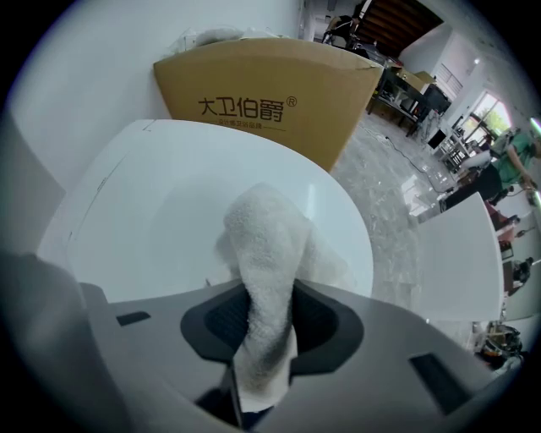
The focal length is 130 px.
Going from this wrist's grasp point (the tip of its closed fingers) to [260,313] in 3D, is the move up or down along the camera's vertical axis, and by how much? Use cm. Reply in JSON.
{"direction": "down", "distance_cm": 2.0}

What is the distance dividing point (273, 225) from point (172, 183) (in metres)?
0.166

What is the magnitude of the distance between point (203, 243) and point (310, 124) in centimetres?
48.4

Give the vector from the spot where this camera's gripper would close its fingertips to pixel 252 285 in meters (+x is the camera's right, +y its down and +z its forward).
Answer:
(-0.008, 0.000, -0.015)

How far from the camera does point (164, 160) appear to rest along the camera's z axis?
0.171 metres

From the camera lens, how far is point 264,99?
0.332 metres

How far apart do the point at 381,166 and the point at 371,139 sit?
504 millimetres

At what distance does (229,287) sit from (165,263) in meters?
0.101

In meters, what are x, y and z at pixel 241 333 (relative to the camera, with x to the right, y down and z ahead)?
(-0.024, 0.090, 0.077)

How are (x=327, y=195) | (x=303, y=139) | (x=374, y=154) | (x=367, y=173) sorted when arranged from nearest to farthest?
(x=327, y=195)
(x=303, y=139)
(x=367, y=173)
(x=374, y=154)

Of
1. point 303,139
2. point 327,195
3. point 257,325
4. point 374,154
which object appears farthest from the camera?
point 374,154

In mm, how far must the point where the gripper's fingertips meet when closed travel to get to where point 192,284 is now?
82

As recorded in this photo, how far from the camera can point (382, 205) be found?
769mm

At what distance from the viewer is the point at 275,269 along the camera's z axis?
0.097 meters

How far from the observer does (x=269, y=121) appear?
40.5 cm

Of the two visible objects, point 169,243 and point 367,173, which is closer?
point 169,243

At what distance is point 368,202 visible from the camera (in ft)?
2.510

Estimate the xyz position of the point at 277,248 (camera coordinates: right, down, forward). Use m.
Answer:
(0.004, 0.025, 0.101)

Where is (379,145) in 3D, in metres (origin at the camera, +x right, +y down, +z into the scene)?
(1.274, -0.861, 1.136)

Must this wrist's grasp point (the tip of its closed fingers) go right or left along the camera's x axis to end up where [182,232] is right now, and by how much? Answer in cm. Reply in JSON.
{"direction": "left", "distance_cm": 10.1}

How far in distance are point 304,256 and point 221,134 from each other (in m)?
0.238

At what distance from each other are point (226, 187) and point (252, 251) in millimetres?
99

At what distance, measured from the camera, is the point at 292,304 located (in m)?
0.092

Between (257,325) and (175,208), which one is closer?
(257,325)

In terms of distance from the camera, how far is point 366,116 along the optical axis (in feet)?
4.951

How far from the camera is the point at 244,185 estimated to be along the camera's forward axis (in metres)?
0.163

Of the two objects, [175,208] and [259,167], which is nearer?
[175,208]
